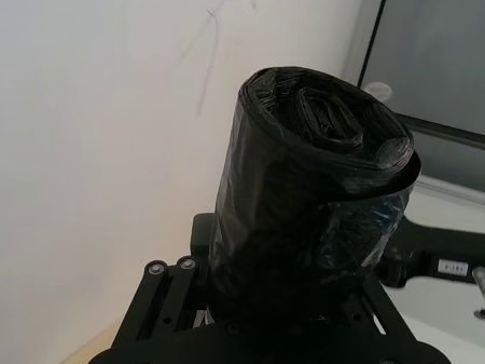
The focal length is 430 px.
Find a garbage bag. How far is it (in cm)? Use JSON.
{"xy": [323, 166], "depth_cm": 9.3}
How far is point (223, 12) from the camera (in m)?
0.485
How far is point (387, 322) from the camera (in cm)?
13.3
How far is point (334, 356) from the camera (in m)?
0.112
